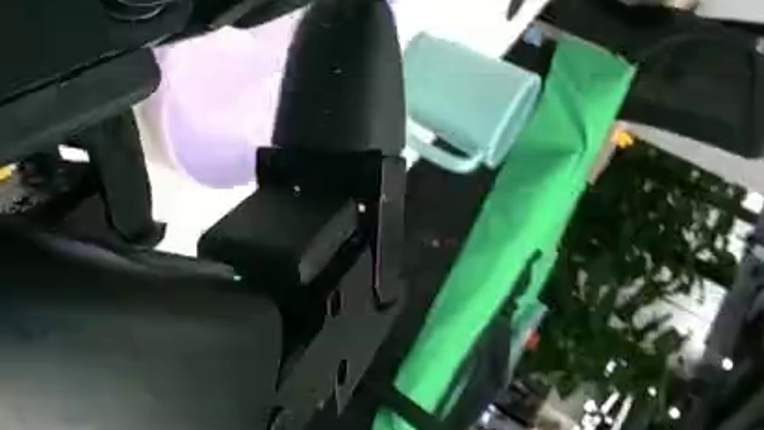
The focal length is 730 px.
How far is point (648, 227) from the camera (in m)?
4.185
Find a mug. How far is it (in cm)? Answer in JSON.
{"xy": [471, 99], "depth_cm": 53.8}
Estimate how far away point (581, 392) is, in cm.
448.7
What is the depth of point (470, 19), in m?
0.664
